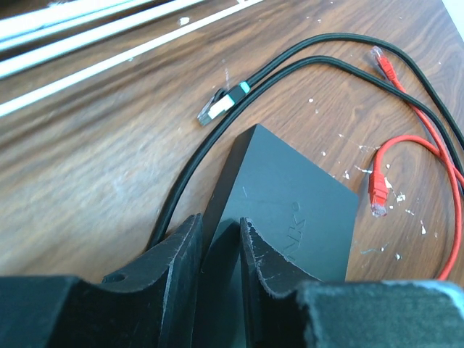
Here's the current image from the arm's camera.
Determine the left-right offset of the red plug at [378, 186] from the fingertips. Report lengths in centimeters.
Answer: Right 13.2 centimeters.
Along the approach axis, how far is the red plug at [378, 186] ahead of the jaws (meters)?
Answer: Approximately 0.075 meters.
